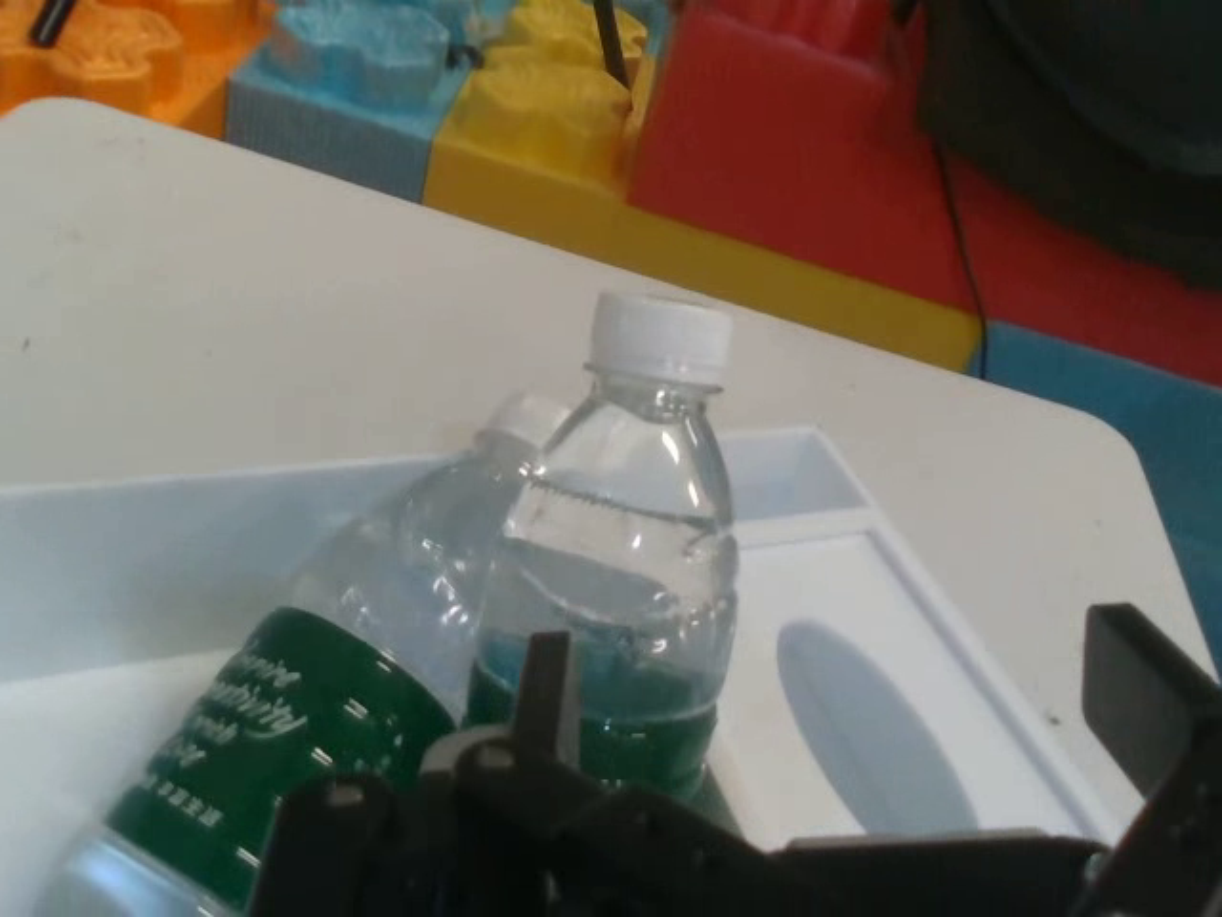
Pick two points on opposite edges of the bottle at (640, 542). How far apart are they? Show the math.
Real span ~ 5.4 cm
Opposite edges: (509, 517), (736, 561)
Span in the image = sqrt((736 - 509)**2 + (561 - 517)**2) = 231 px
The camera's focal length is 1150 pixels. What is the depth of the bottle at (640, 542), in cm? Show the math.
Distance = focal length * real span / span in the image = 1150 * 5.4 / 231 = 26.9 cm
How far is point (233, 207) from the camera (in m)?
0.545
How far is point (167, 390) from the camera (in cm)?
44.3
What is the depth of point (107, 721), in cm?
33.4
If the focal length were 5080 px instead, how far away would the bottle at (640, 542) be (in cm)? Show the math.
Distance = focal length * real span / span in the image = 5080 * 5.4 / 231 = 118.8 cm
